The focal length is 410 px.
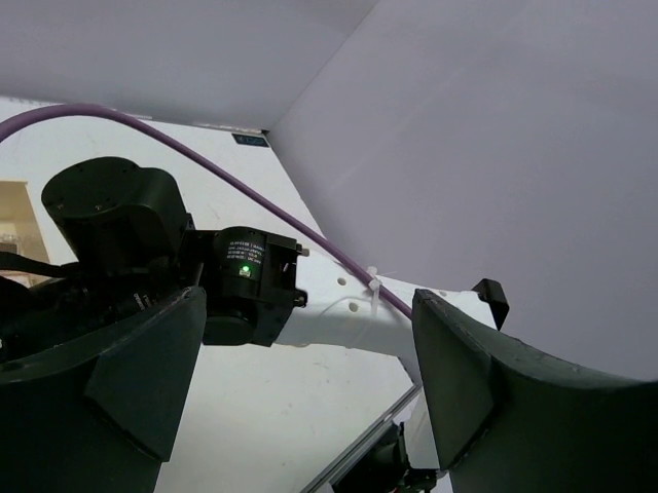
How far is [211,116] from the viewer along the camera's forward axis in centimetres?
91.4

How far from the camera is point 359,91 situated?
3.025 feet

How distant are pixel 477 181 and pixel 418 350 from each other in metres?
0.736

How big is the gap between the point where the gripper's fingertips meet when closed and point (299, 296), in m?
0.136

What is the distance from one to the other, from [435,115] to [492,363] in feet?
2.733

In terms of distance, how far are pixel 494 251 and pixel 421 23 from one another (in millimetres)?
489

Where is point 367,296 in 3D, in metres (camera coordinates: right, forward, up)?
(0.035, 0.310, -0.035)

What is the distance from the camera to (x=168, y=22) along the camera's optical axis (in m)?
0.657

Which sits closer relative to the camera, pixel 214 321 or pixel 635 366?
pixel 214 321

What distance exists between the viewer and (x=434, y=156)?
842 mm

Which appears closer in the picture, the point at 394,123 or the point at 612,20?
the point at 612,20

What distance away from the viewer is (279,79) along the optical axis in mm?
926

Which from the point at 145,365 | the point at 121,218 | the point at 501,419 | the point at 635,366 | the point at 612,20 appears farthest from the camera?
the point at 635,366

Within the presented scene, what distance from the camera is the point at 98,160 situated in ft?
0.804

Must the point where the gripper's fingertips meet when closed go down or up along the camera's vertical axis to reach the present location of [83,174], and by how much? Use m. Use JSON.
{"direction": "up", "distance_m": 0.062}

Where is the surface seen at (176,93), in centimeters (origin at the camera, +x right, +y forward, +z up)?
(-28.9, 80.1, 31.3)

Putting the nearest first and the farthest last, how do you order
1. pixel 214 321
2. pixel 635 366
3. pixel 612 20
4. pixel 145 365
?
pixel 145 365, pixel 214 321, pixel 612 20, pixel 635 366

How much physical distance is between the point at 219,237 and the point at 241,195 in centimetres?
56.5

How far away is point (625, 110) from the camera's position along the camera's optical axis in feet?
2.106

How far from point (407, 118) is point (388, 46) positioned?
0.163 metres

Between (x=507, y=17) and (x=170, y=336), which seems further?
(x=507, y=17)

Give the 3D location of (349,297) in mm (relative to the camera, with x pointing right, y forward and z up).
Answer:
(21, 302, -35)

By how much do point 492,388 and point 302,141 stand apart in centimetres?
100.6

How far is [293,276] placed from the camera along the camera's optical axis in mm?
293

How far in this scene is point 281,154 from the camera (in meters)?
1.080

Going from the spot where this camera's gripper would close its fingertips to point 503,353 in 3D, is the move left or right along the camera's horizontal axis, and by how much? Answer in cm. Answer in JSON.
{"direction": "right", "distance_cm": 4.4}

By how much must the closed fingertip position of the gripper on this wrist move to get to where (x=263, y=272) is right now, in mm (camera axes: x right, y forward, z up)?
(-34, 130, 1)
